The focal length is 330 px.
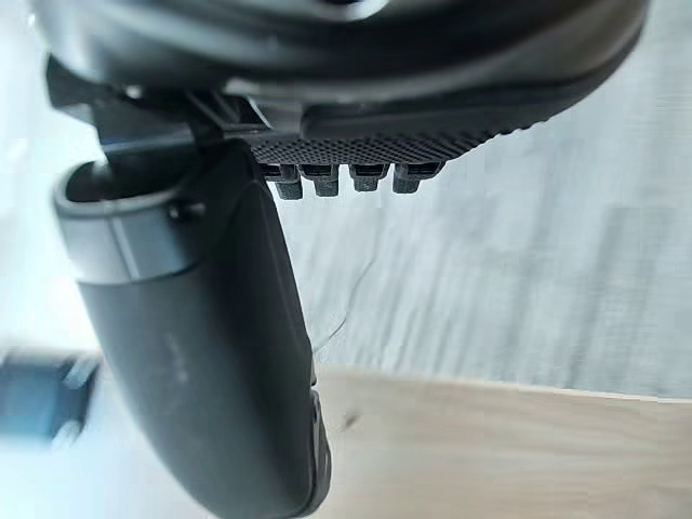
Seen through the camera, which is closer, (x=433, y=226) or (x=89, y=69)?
(x=89, y=69)

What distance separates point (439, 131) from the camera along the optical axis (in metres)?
0.062

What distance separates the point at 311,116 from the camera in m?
0.055

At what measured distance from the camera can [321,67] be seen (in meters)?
0.044

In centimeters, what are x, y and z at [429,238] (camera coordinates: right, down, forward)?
(22.3, -7.2, 93.0)

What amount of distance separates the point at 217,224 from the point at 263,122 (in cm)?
2.3

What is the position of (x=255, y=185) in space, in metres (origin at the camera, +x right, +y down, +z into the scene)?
(-0.017, -0.014, 0.059)

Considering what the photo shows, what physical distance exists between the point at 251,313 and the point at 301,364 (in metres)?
0.022

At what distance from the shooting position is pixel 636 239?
2.025 ft

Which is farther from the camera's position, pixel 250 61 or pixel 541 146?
pixel 541 146

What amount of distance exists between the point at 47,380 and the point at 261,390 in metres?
0.136

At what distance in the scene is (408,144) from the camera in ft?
0.236

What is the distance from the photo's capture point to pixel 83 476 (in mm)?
122

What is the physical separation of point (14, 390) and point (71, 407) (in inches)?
0.94

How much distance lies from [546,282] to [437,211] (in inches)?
17.11

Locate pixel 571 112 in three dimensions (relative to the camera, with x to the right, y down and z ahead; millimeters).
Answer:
(523, -358, 772)

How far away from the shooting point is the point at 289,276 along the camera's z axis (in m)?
0.069

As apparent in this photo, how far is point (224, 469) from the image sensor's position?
62mm

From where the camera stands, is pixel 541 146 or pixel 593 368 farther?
pixel 541 146

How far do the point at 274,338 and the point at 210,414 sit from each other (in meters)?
0.016

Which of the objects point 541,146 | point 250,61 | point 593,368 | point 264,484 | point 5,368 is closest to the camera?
point 250,61

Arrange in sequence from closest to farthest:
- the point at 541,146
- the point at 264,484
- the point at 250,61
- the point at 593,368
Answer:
the point at 250,61, the point at 264,484, the point at 593,368, the point at 541,146

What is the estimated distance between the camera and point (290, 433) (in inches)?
2.63
